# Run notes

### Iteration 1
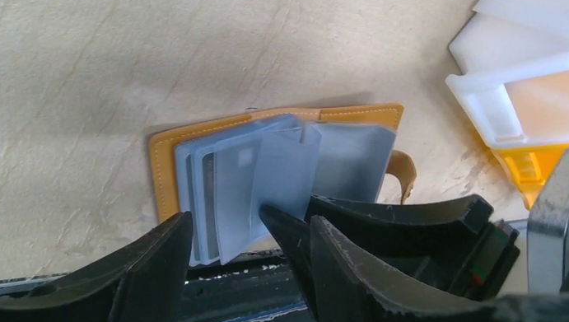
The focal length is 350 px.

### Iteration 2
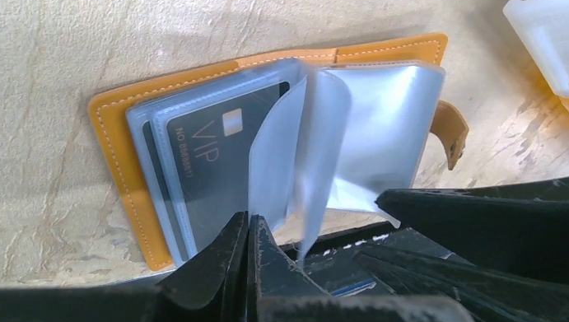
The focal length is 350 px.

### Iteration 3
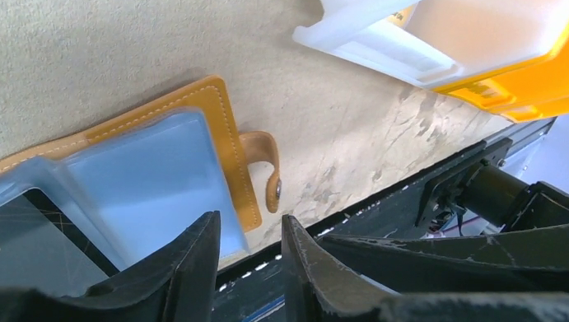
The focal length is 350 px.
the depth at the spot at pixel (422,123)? 327 millimetres
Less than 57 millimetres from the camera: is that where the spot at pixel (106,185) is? No
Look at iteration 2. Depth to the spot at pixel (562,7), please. 158 millimetres
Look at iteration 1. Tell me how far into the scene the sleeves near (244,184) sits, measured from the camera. 212 millimetres
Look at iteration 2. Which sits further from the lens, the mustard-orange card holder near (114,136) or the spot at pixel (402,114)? The spot at pixel (402,114)
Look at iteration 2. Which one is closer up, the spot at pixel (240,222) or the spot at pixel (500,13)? The spot at pixel (240,222)
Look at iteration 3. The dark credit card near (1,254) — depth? 126 millimetres
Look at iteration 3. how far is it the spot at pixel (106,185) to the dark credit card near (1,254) 44 millimetres
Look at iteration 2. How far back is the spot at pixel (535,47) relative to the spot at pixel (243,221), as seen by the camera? 62 millimetres
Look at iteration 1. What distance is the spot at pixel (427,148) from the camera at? 320 millimetres
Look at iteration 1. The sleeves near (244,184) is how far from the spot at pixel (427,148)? 188 millimetres
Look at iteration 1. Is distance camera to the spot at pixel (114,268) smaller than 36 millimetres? No
